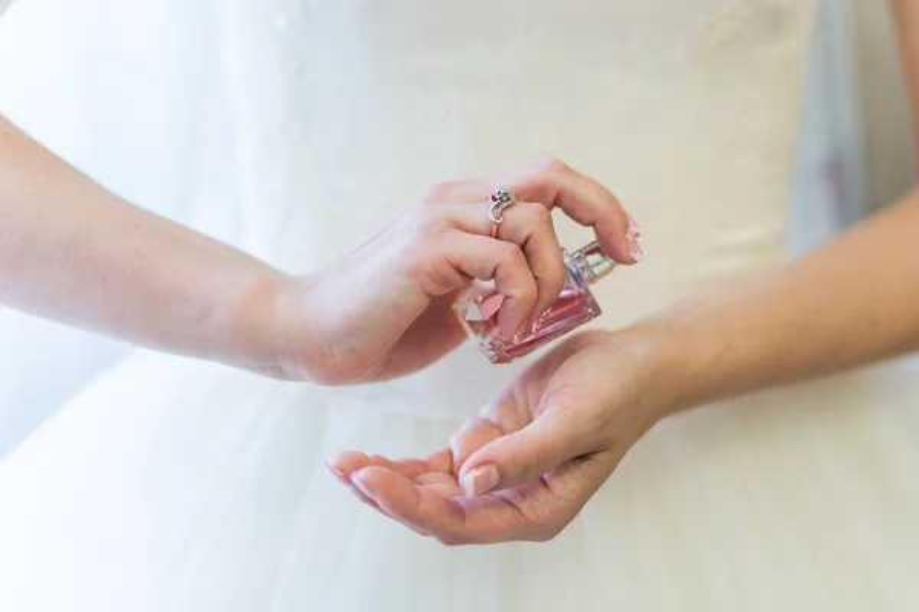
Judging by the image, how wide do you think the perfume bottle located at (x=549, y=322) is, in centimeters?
3.8 centimeters wide.
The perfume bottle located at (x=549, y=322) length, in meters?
Roughly 0.075 meters at its longest.
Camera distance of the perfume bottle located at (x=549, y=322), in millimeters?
It's 655 millimeters away.
